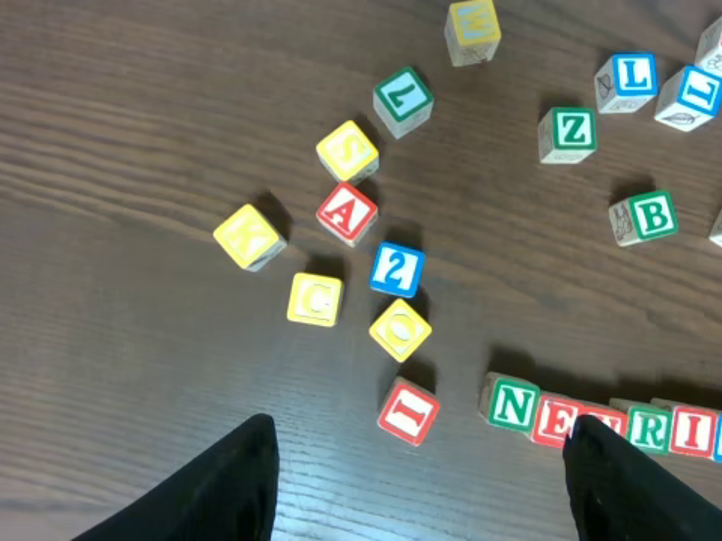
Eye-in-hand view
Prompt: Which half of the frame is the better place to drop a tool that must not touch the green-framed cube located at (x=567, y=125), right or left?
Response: left

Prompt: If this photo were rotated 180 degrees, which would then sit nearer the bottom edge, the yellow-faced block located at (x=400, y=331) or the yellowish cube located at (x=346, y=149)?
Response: the yellowish cube

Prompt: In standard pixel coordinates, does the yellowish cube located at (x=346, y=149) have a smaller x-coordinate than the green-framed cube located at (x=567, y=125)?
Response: yes

